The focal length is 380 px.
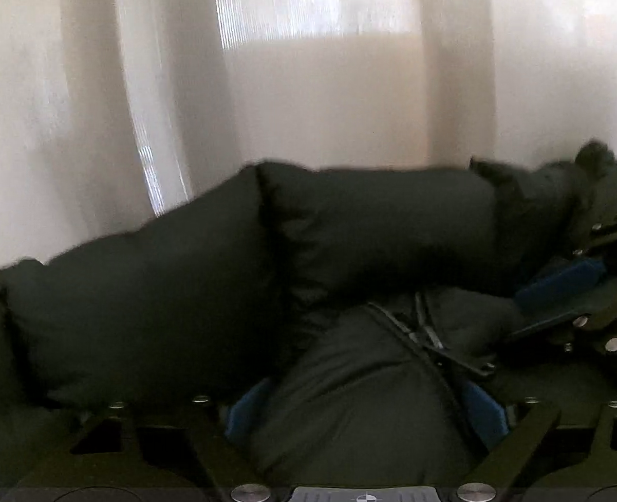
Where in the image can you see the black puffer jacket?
(256,270)

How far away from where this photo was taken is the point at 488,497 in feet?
0.165

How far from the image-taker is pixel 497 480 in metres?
0.055

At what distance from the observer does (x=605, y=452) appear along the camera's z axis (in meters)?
0.053

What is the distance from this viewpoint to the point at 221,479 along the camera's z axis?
2.49 inches

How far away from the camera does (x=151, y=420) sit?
85 millimetres

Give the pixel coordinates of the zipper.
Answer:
[436, 341]

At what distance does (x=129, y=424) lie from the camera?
0.269ft

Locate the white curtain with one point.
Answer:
(297, 69)

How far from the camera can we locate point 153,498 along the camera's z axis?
0.054 meters

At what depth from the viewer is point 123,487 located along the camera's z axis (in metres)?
0.056
